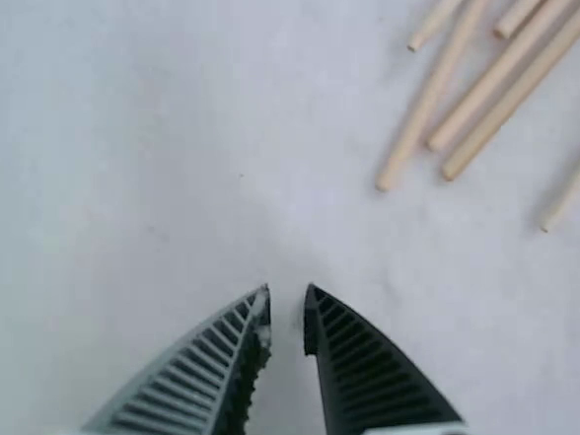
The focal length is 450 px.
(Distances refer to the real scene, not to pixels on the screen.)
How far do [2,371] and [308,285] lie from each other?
0.140 meters

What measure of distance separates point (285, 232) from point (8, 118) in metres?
0.129

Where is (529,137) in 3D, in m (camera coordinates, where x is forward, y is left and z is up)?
(0.147, -0.078, 0.026)

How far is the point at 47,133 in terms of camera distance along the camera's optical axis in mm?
185

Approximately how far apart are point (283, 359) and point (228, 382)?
2.59 inches

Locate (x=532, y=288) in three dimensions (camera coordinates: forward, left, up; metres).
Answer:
(0.146, -0.078, -0.023)

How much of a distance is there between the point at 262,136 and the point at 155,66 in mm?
52

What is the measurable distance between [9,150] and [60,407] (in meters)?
0.108

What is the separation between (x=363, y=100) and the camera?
0.158 metres

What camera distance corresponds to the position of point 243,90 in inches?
6.59

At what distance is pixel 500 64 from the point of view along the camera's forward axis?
0.481ft

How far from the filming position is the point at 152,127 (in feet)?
0.573

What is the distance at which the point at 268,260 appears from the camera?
164 millimetres

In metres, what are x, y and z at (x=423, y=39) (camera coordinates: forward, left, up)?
(0.151, -0.045, 0.060)

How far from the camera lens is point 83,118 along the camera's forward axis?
18.1 centimetres

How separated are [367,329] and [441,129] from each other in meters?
0.075

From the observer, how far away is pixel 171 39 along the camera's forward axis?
174mm

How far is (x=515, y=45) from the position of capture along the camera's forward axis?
0.479 ft
